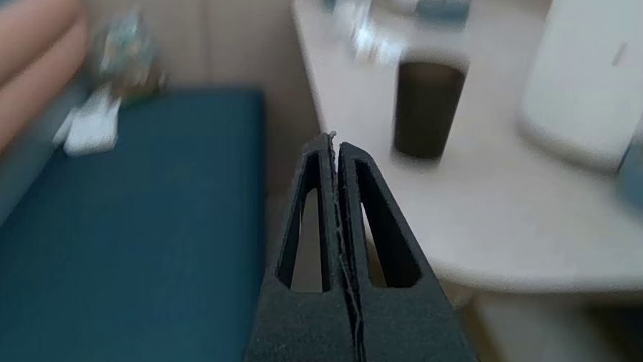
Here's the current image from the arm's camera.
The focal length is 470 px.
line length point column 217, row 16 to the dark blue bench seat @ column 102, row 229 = 793 millimetres
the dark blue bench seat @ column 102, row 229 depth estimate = 806 millimetres
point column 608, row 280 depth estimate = 423 millimetres
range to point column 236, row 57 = 1427 millimetres
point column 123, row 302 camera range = 672 millimetres
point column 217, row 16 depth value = 1346 millimetres
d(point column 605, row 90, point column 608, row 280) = 222 millimetres
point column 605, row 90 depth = 529 millimetres
